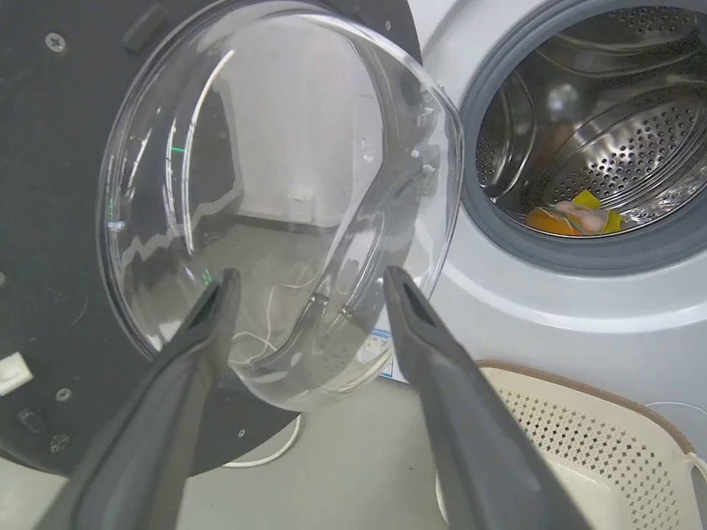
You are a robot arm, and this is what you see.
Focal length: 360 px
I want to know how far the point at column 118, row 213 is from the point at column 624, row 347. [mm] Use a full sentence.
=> The estimated distance from the point at column 624, row 347 to the point at column 118, row 213 is 617 mm.
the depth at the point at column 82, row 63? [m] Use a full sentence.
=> Looking through the camera, the point at column 82, row 63 is about 0.142 m away.
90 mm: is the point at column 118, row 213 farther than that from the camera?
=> Yes
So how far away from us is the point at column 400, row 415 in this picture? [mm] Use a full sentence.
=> From the lens, the point at column 400, row 415 is about 680 mm away.
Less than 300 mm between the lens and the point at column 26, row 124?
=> Yes
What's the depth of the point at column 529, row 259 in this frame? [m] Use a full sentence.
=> The point at column 529, row 259 appears at a camera distance of 0.522 m.
